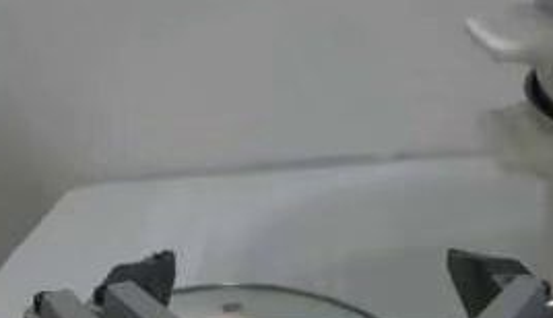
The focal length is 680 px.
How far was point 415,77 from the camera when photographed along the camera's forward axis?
0.67 meters

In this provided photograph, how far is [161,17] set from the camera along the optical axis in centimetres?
66.4

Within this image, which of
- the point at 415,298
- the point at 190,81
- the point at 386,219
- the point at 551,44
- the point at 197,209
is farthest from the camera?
the point at 190,81

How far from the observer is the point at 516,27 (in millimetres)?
338

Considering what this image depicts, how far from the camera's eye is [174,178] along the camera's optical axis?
71.1 centimetres

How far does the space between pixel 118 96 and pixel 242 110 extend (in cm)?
12.9

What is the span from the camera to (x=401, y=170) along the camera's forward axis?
26.61 inches

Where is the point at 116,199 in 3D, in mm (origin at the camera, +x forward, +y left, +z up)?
(679, 159, -39)

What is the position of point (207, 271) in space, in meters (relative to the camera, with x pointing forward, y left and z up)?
(0.535, 0.053, -0.086)

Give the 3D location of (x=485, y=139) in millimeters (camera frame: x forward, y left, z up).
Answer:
(372, -115, 11)

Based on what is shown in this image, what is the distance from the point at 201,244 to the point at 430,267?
18.9cm

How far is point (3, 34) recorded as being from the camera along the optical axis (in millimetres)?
679

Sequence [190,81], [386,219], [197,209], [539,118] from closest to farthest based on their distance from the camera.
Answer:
1. [539,118]
2. [386,219]
3. [197,209]
4. [190,81]

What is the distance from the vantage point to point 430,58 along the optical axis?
0.66m

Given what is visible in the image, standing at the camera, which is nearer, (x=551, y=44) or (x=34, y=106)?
(x=551, y=44)

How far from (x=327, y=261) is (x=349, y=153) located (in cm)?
19.7

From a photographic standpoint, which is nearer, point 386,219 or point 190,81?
point 386,219

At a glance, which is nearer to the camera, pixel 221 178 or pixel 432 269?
pixel 432 269

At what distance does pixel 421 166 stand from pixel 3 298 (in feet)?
1.30

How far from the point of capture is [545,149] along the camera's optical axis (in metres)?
0.34

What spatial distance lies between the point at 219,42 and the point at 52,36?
17.0cm

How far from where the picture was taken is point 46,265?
1.866ft

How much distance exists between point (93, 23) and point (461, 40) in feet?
1.19
